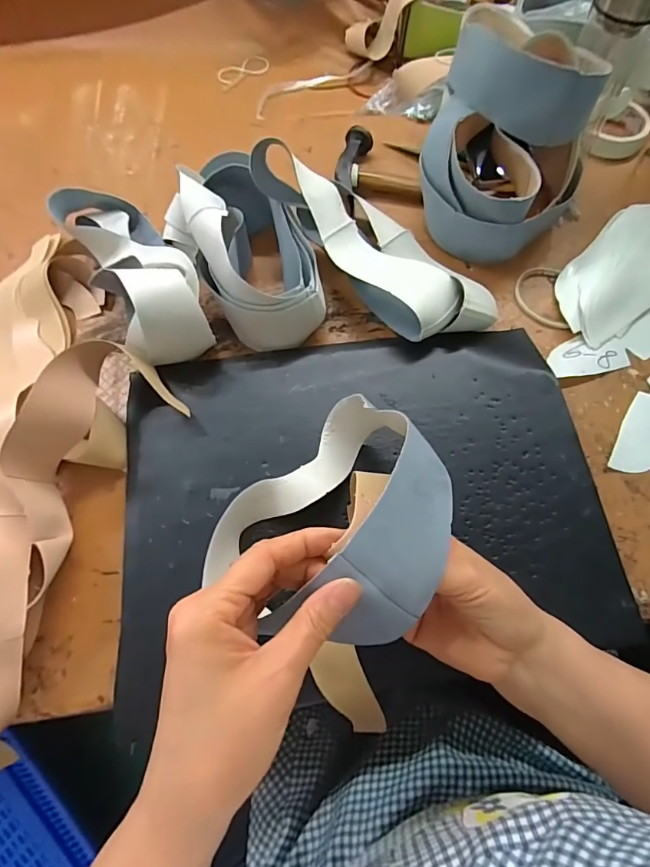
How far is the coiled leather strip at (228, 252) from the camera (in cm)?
45.2
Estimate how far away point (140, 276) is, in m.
0.40
